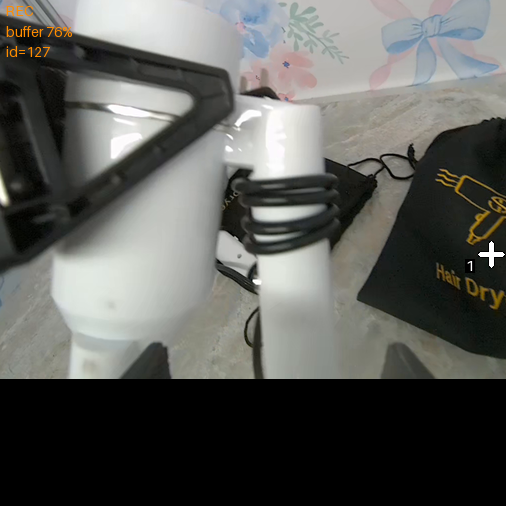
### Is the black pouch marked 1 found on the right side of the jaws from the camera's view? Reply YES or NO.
YES

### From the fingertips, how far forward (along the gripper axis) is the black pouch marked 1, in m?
0.166 m in the pointing direction.

